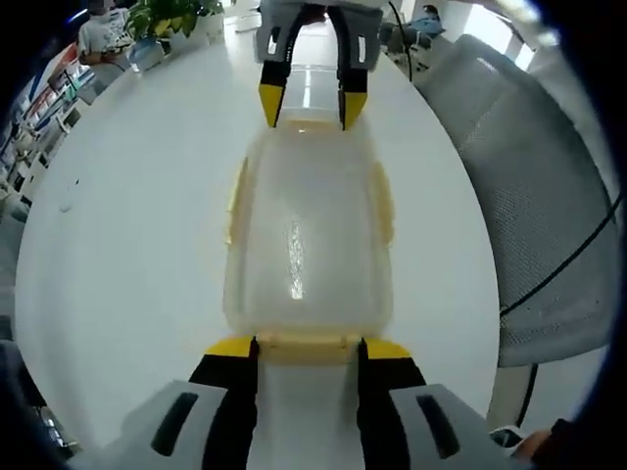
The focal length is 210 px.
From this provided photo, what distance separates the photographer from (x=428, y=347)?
0.401ft

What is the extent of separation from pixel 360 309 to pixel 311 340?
4.0cm

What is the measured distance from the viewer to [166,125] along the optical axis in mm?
196

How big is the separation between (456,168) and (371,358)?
220 millimetres

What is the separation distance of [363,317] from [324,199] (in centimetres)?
9.2

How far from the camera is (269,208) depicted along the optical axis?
15.5 cm

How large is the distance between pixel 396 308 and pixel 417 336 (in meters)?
0.029

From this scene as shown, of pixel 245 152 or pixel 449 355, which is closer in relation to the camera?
pixel 449 355

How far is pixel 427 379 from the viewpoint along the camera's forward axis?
113 mm

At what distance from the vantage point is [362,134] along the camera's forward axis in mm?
188

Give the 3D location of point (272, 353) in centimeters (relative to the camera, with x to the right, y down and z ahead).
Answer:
(-2.3, 6.7, 11.0)

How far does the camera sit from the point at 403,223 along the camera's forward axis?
155mm

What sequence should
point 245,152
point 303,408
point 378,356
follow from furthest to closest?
point 245,152 > point 303,408 > point 378,356

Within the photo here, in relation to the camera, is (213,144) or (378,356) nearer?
(378,356)

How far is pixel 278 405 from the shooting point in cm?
10.6

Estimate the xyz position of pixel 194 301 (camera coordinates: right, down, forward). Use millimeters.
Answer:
(-84, 42, 128)

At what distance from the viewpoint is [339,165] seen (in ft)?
0.561

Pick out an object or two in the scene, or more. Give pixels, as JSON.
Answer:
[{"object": "white table", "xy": [118, 245]}, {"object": "grey mesh chair", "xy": [529, 196]}, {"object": "potted plant", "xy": [171, 18]}, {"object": "clear plastic container", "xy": [304, 225]}]
